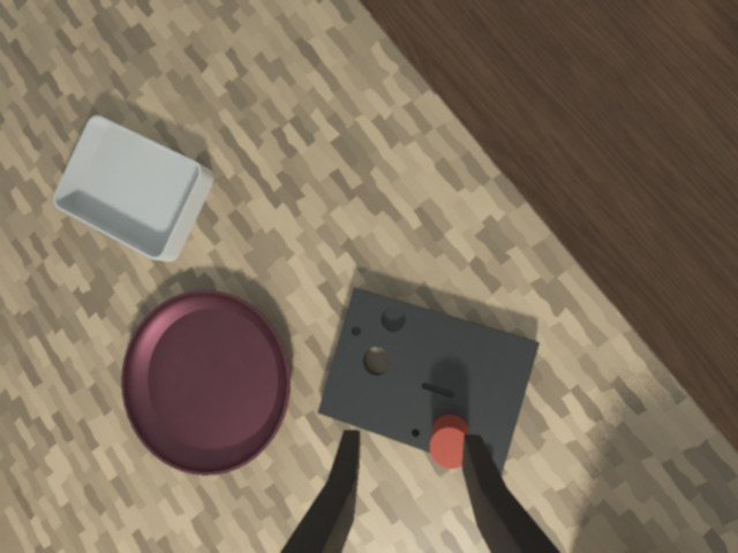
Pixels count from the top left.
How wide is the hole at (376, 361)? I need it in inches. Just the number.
1.0
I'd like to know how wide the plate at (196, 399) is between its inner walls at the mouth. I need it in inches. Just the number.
6.9
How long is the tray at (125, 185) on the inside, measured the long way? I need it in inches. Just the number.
5.6
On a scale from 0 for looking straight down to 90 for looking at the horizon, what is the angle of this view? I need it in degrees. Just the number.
11
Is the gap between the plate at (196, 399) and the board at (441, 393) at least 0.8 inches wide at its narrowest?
Yes
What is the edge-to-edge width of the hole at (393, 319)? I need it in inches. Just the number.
0.9
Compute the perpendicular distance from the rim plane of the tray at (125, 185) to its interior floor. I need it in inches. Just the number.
0.9
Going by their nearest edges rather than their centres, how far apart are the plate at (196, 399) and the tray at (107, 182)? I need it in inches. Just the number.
1.6
